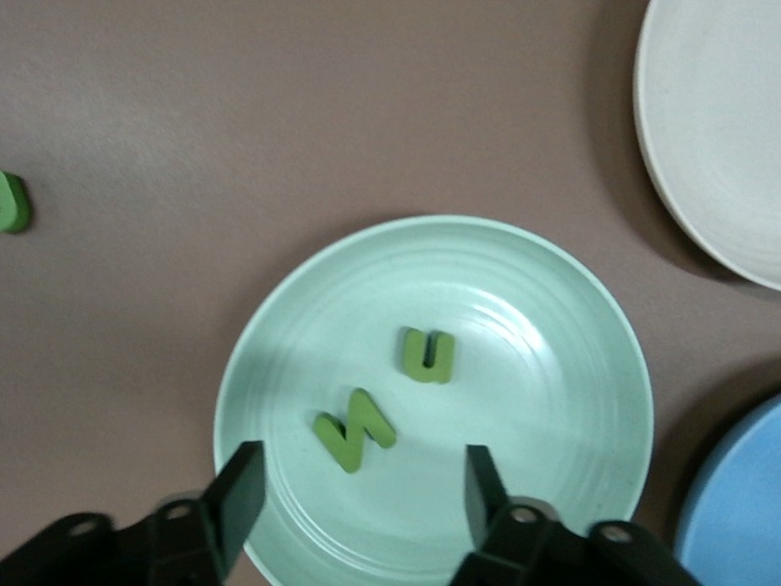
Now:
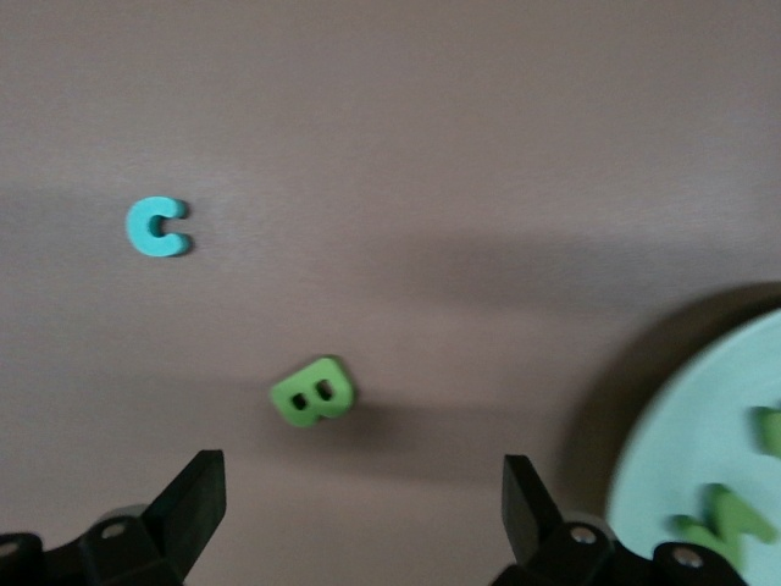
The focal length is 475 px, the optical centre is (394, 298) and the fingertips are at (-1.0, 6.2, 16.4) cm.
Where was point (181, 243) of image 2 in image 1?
out of view
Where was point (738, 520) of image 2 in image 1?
[365, 422]
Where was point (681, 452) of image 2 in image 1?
[331, 350]
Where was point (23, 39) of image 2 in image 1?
out of view
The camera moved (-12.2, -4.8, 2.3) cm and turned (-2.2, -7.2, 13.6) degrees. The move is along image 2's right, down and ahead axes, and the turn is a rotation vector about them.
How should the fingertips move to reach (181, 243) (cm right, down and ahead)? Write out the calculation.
Same point in image 1: out of view, so can't triangulate
Depth ≈ 19.3 cm
Right of the camera = (x - centre x) × depth / focal length = (181 - 394) × 19.3 / 475 = -8.7 cm
Down from the camera = (y - centre y) × depth / focal length = (243 - 298) × 19.3 / 475 = -2.2 cm
From the fingertips = (right, down, depth) - fingertips = (-8.7, -2.2, 19.3) - (-1.0, 6.2, 16.4) = (-7.7, -8.4, 2.9) cm
Between the fingers? no
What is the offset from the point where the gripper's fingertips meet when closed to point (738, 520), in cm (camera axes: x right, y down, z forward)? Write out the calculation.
Same point in image 1: (365, 422)
Lens distortion: small
Corrected for the turn = (365, 422) rotated by (2.2, 7.2, -13.6) degrees = (452, 400)
Shift in x = 452 - 738 = -286 px
Pixels from centre = 452 - 394 = 58 px
Depth = (focal length × move right - pixels from centre × move ahead) / shift = (475 × (-12.2) - 58 × 2.3) / (-286) = (-5795 - 133.4) / (-286) = -5928.4 / (-286) = 20.7 cm
Right of the camera ≈ 15.2 cm
Down from the camera ≈ 9.8 cm
From the fingertips = (right, down, depth) - fingertips = (15.2, 9.8, 20.7) - (-1.0, 6.2, 16.4) = (16.2, 3.6, 4.3) cm
Between the fingers? no
